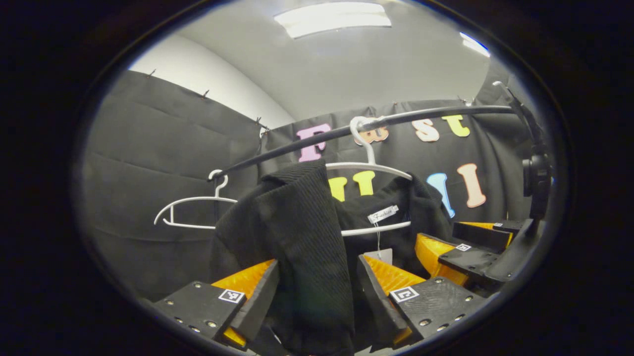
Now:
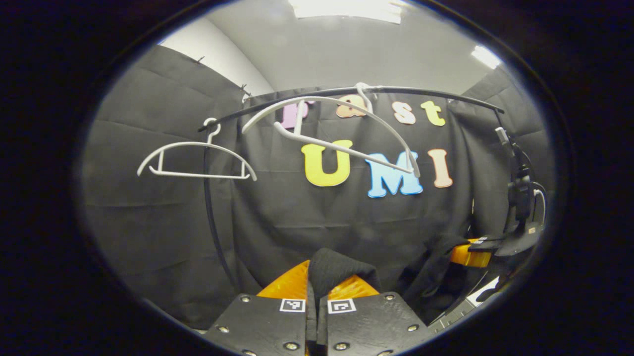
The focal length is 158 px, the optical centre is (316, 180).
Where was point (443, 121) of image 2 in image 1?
[467, 131]
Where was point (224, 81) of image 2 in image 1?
[236, 115]
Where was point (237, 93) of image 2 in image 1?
[253, 128]
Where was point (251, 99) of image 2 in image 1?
[268, 133]
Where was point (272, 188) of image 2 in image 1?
hidden
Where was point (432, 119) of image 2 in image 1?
[456, 131]
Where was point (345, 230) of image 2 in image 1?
hidden
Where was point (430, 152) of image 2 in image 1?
[459, 169]
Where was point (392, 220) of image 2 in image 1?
hidden
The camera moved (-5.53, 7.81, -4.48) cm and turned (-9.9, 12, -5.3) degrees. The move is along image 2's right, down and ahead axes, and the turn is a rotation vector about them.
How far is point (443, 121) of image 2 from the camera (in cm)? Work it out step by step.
In image 1: (467, 131)
Lens distortion: too large to triangulate
Depth ≈ 78.8 cm
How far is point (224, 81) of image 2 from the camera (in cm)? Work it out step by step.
In image 1: (236, 115)
Lens distortion: too large to triangulate
Depth ≈ 88.5 cm
